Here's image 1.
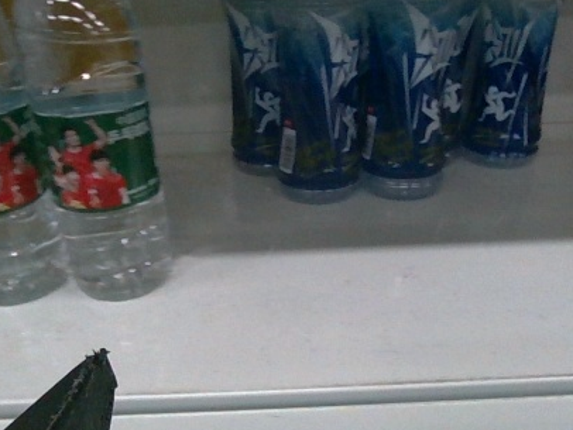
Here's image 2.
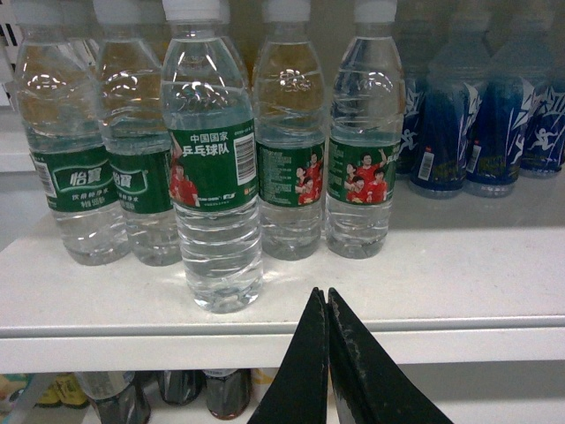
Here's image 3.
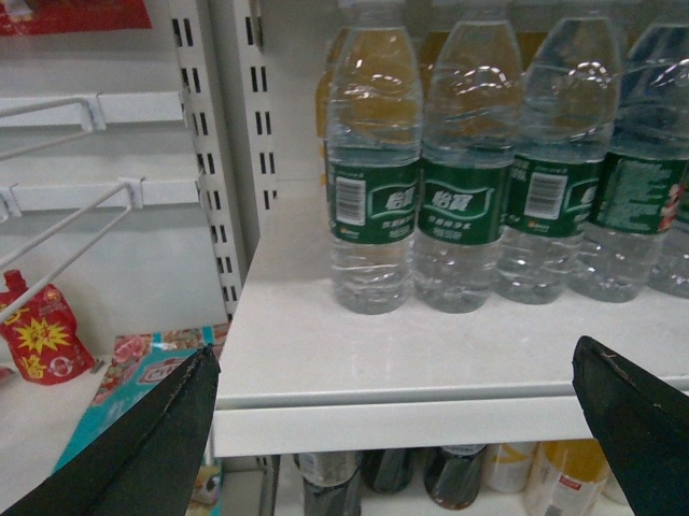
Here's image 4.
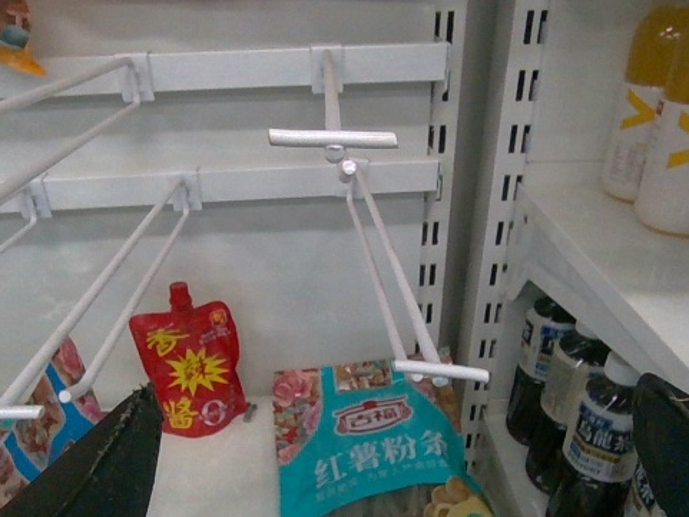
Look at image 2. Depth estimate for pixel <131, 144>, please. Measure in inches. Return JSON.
{"value_in": 11.0}
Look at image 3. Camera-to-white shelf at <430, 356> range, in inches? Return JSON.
{"value_in": 11.6}
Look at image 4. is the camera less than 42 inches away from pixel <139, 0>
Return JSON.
{"value": true}
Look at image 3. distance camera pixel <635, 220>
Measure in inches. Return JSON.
{"value_in": 12.1}
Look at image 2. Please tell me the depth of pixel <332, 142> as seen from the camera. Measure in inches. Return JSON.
{"value_in": 12.3}
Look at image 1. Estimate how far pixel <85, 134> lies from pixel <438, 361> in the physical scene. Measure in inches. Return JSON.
{"value_in": 8.6}
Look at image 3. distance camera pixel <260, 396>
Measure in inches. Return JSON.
{"value_in": 10.6}
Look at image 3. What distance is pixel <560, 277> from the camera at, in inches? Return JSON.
{"value_in": 13.2}
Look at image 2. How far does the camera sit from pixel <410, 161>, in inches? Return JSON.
{"value_in": 20.1}
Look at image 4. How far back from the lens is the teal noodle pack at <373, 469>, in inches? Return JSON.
{"value_in": 19.9}
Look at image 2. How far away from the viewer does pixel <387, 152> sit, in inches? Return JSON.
{"value_in": 11.8}
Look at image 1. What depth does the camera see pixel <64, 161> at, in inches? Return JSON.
{"value_in": 12.1}
